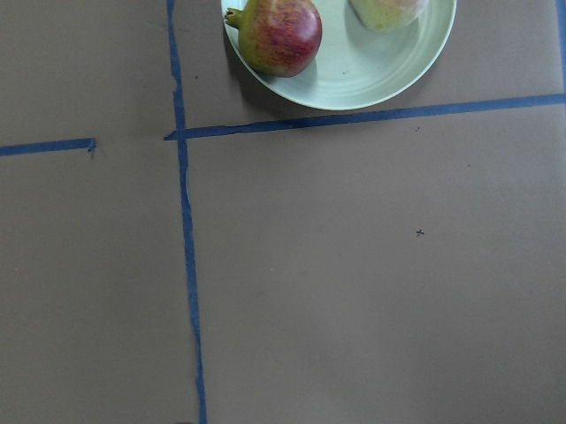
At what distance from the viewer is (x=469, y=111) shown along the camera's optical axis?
422 mm

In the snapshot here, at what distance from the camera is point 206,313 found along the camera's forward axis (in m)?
0.422

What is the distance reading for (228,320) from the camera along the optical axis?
1.382 feet

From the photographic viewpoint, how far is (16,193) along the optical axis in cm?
42.4

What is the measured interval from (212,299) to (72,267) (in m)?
0.149

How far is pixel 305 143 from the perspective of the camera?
16.63 inches

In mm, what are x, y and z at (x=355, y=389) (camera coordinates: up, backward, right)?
(-184, -420, 73)

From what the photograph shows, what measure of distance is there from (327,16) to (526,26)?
207 millimetres

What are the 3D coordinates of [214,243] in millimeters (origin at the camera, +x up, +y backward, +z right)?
(-34, -422, -72)

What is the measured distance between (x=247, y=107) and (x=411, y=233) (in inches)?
8.42

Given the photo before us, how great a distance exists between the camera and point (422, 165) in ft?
1.382

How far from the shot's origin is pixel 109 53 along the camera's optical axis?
1.392 ft

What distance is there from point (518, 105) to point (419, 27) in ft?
0.429

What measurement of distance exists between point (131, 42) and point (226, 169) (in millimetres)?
165

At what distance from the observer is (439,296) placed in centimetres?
42.0

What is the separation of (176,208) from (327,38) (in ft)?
0.765

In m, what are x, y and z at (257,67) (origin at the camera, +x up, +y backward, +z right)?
(0.133, -0.379, -0.024)

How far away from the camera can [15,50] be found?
1.393 feet
